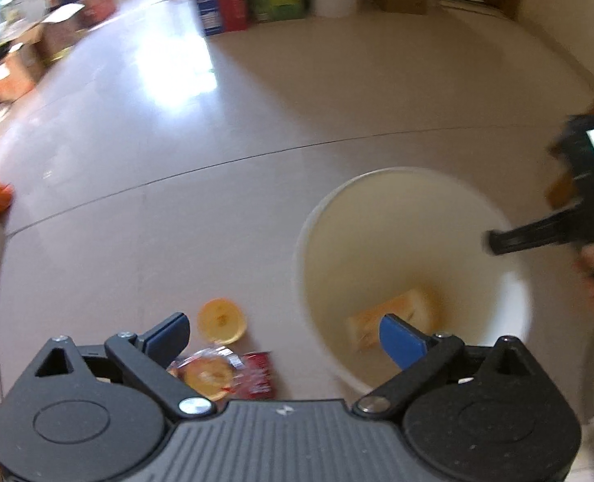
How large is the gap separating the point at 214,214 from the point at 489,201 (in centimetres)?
62.2

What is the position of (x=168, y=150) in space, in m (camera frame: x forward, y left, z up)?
(0.698, 0.323, 0.232)

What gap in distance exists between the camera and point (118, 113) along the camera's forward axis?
78.4cm

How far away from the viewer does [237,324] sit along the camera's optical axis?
19.17 inches

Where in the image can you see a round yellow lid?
(221, 320)

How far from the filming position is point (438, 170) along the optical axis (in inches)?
25.46

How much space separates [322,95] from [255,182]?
341 mm

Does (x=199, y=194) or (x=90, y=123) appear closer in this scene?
(x=199, y=194)

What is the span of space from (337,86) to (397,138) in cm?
24.5

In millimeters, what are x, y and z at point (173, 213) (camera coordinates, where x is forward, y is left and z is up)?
(615, 266, 61)

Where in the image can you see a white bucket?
(410,224)

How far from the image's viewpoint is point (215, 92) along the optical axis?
0.787 meters

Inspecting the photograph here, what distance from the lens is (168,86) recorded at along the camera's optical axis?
0.819 meters

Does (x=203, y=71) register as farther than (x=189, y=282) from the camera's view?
Yes

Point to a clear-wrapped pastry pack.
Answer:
(206, 371)

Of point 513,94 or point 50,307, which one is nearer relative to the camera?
point 50,307

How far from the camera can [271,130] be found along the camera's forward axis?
0.709 m

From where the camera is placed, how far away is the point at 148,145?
71.1 cm

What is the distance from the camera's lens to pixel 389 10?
1.059 meters

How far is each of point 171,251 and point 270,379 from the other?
1.054 ft

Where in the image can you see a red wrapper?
(257, 371)
